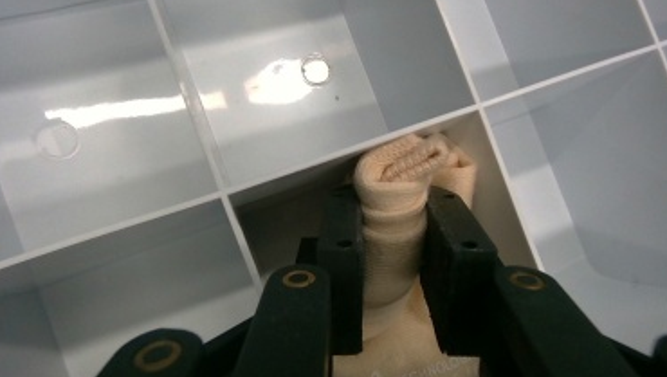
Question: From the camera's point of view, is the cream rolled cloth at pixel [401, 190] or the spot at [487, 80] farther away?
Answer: the spot at [487, 80]

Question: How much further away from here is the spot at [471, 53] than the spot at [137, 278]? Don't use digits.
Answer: three centimetres

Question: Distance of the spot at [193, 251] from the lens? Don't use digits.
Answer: thirteen centimetres

